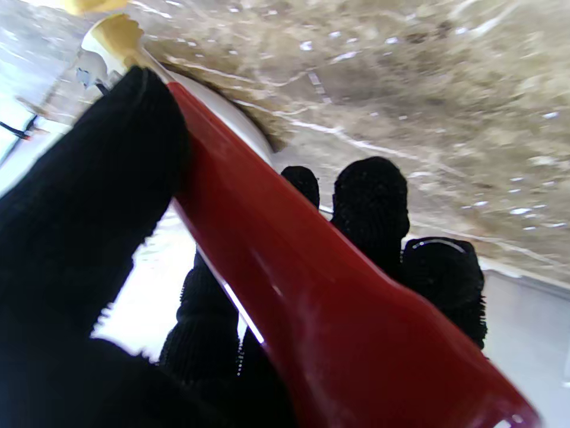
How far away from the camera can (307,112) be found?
333mm

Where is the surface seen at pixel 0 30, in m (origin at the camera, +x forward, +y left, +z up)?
(0.448, 0.425, 0.274)

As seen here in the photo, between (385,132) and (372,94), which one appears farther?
(385,132)

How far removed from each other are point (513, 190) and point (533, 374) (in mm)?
342

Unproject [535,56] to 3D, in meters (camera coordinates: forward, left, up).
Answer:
(0.195, -0.141, 0.089)

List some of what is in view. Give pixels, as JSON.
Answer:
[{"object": "red tongs handle", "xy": [290, 255]}]

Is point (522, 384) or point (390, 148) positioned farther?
point (522, 384)

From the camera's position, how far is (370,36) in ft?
0.730

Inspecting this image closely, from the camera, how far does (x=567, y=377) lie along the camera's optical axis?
1.587ft

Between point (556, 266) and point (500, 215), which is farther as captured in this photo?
point (556, 266)

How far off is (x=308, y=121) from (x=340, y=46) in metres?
0.114

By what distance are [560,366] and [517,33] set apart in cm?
51.7

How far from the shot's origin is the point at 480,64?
8.34 inches

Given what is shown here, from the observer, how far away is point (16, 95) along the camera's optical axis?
0.762 metres

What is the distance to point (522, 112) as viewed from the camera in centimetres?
23.4

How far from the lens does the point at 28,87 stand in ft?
2.148

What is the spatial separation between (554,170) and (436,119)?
0.103 metres

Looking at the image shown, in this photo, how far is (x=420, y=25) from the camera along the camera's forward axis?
20.3 centimetres
